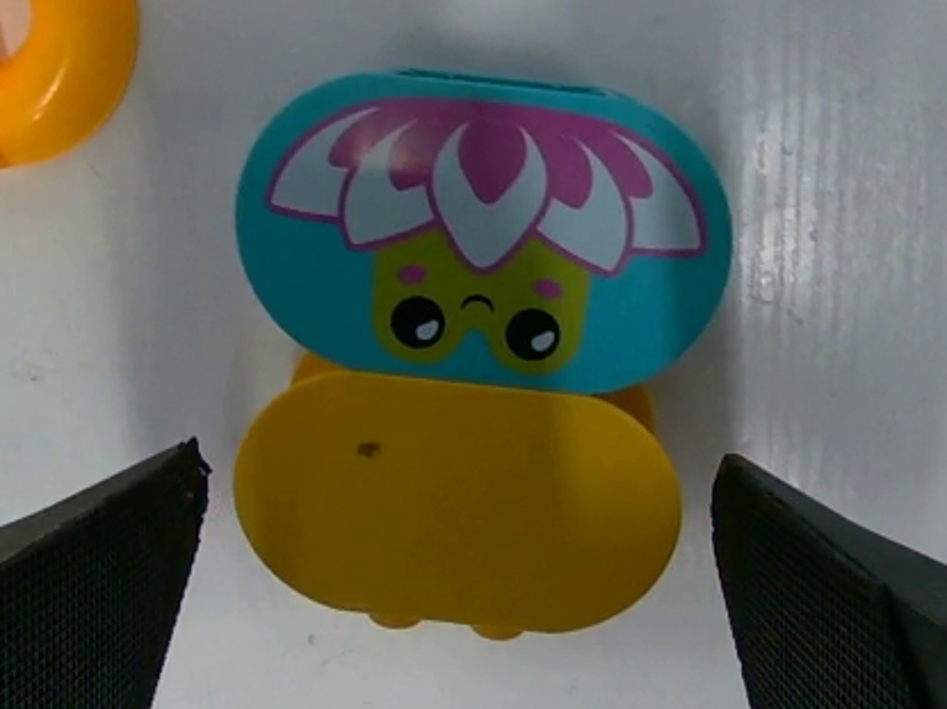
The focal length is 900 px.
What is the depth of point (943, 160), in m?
0.14
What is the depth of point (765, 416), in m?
0.15
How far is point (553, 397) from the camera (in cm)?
11.9
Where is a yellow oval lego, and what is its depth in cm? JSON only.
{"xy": [498, 509], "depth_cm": 12.5}
